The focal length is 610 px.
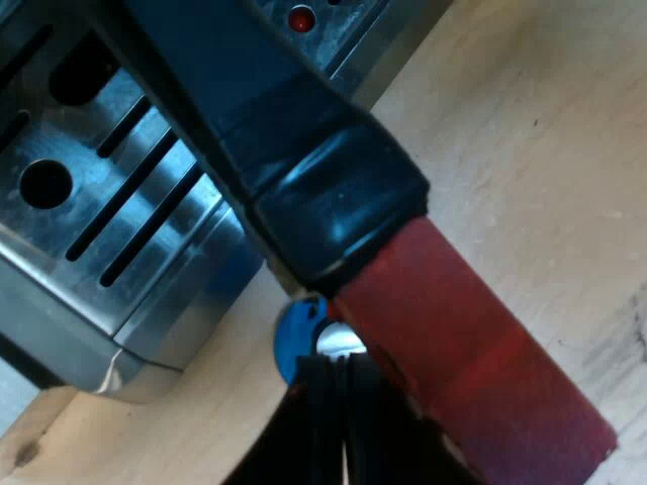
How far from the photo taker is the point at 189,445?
0.269 meters

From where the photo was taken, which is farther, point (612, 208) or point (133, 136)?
point (612, 208)

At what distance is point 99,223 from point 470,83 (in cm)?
18.7

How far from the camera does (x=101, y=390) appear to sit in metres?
0.220

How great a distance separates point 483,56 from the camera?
0.305 m

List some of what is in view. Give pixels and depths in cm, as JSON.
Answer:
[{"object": "red button", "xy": [301, 17], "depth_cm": 23.9}, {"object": "blue tamper", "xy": [297, 334], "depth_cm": 25.9}, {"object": "handle", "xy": [325, 192], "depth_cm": 9.3}]

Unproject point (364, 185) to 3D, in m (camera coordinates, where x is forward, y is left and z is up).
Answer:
(0.094, -0.005, 0.011)

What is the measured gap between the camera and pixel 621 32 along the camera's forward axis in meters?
0.313

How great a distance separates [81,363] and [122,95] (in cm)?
9.9

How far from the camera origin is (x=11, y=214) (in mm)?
220

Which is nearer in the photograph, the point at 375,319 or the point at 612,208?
the point at 375,319

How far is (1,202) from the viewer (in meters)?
0.221

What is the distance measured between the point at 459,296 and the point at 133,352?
154 mm

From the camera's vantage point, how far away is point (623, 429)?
285mm

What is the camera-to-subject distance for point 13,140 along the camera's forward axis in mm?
224

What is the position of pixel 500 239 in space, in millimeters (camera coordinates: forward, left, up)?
(293, -81, 9)

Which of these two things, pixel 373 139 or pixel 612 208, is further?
pixel 612 208
